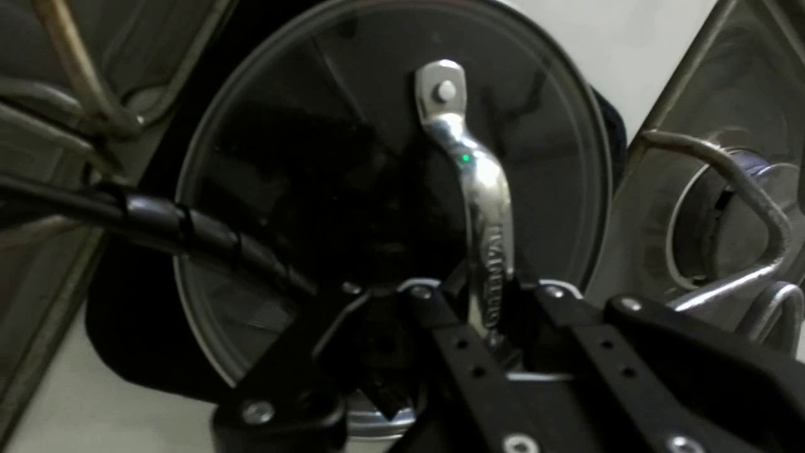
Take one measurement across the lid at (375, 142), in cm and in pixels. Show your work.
True size ≈ 15.3 cm
Edges: (193, 139), (606, 146)
Size in pixels = √((606 - 193)² + (146 - 139)²) = 413 px
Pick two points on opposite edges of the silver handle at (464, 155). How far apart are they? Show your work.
True size ≈ 7.5 cm
Edges: (441, 60), (501, 301)
Size in pixels = √((501 - 441)² + (301 - 60)²) = 248 px
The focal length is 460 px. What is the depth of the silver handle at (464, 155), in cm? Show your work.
Depth = focal length · true size / size in pixels = 460 · 7.5 / 248 = 13.9 cm
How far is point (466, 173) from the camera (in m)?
0.13
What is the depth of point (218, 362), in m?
0.15
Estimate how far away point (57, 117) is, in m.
0.13
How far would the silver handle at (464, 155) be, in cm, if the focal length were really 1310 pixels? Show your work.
Depth = focal length · true size / size in pixels = 1310 · 7.5 / 248 = 39.6 cm
